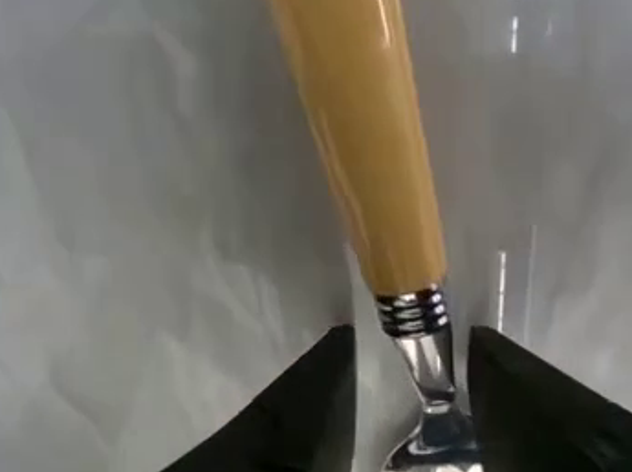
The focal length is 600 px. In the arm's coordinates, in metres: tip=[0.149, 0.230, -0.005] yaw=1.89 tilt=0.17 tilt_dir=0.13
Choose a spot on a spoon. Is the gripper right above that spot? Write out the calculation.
Spoon: at (400, 280)
Spot straight below the gripper: (427, 362)
Offset right in the image ≈ -0.005 m
Offset up in the image ≈ 0.020 m
Image right, in the arm's axes = (cos(yaw), sin(yaw)) = (cos(1.89), sin(1.89)) = (-0.314, 0.949)
Image up, in the arm's axes = (-sin(yaw), cos(yaw)) = (-0.949, -0.314)
Move = offset right × image right + offset up × image up = -0.005 × (-0.314, 0.949) + 0.020 × (-0.949, -0.314) = (-0.017, -0.011) m
Target = tip + move = (0.149, 0.230) + (-0.017, -0.011) = (0.132, 0.219) m
Length of the move = √((-0.017)² + (-0.011)²) = 0.02025 m
Lined up (within 0.02 m)? 0.02025 ≥ 0.02, so no
